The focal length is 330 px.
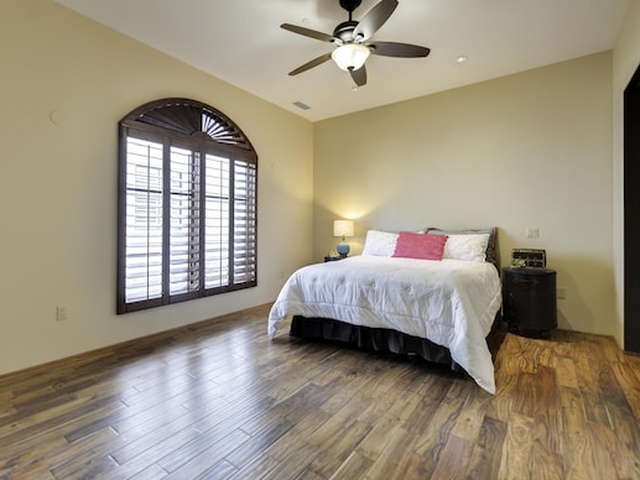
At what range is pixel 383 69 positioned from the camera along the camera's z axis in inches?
150

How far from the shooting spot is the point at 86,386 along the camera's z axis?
7.48 ft

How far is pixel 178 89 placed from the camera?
11.7ft

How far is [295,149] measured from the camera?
534cm

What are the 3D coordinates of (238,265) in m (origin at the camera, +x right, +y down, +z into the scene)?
(-1.09, 0.33, 4.34)

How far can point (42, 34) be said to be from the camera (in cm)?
252

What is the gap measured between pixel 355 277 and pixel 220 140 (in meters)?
2.42

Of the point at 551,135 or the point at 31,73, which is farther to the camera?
the point at 551,135

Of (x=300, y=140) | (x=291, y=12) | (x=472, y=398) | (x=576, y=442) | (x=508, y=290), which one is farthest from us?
(x=300, y=140)

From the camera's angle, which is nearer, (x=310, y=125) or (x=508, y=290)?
(x=508, y=290)

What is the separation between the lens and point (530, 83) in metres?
3.97

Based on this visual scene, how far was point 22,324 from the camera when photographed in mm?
2485

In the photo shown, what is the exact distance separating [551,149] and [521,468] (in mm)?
3493

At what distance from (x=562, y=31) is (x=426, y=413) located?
3.59 metres

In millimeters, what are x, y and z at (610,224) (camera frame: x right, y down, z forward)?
(2997, -167, 3628)

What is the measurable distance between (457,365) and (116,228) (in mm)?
3190

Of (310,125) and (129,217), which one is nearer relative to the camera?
(129,217)

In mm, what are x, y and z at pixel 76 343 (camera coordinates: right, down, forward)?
(-2144, 904, 2805)

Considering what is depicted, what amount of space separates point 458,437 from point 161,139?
355 centimetres

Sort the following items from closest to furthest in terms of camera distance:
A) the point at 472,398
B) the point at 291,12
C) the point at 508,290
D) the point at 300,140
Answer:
the point at 472,398
the point at 291,12
the point at 508,290
the point at 300,140

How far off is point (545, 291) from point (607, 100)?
6.89 feet

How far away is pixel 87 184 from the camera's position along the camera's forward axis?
9.36 feet

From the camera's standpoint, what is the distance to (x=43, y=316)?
260 centimetres
